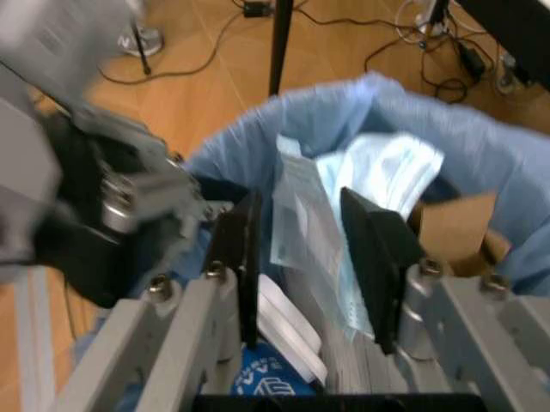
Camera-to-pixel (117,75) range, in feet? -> 4.1 feet.
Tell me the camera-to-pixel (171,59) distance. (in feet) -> 4.1 feet.
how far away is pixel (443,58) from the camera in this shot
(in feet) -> 3.9 feet.
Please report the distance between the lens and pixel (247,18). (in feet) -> 4.4 feet.
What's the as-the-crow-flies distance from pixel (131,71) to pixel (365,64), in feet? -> 3.4 feet.
